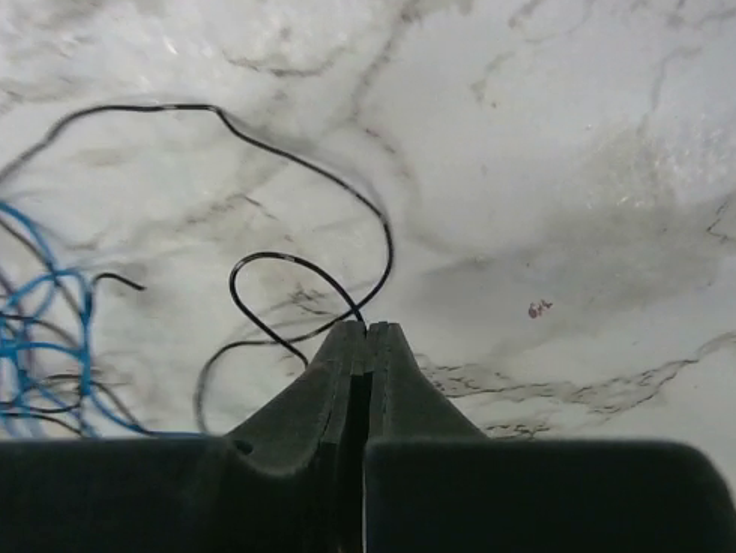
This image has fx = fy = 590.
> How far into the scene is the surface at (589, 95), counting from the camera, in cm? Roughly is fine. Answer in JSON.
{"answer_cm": 15}
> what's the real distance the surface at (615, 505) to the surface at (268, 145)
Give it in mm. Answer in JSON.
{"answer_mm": 152}
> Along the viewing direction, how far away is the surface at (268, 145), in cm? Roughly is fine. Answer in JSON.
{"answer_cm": 17}
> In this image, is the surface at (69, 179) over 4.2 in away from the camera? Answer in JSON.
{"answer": true}
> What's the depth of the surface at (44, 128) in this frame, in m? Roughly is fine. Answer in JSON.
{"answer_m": 0.18}
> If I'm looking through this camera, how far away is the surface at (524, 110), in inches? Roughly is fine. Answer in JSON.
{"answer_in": 6}
